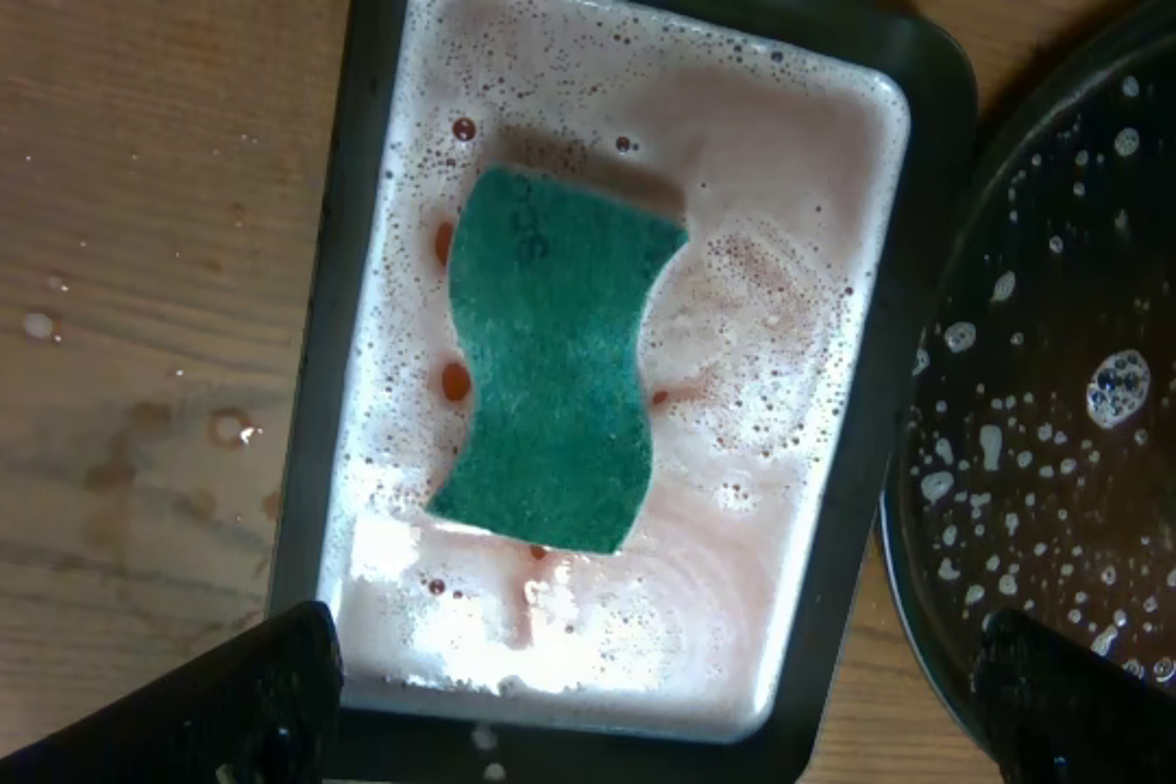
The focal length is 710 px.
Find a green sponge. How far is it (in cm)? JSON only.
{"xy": [558, 253], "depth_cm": 22.1}
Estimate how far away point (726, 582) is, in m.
0.270
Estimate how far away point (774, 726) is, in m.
0.277
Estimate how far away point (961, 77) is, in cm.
24.8
